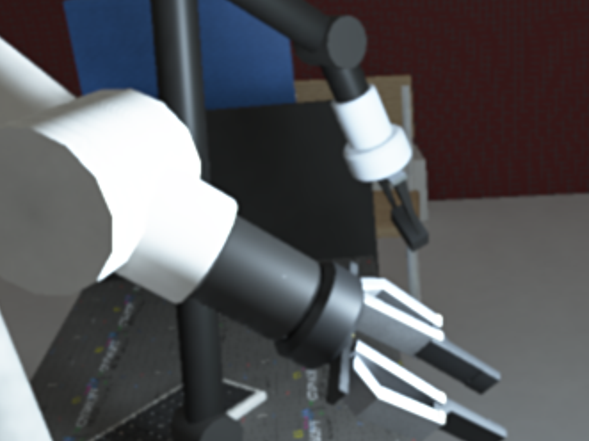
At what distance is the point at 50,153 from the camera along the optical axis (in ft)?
1.31

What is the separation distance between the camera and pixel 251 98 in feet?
7.00

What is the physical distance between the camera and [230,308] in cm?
46.0

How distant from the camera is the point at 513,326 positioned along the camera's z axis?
9.209ft

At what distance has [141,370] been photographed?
4.450ft
